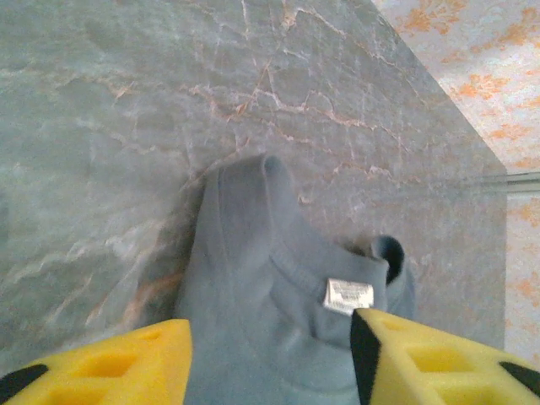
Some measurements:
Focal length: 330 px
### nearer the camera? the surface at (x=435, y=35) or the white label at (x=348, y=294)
white label at (x=348, y=294)

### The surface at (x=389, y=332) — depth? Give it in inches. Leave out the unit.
3

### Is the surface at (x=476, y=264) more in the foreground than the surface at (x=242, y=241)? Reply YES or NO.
NO

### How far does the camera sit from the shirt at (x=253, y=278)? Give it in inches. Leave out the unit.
7

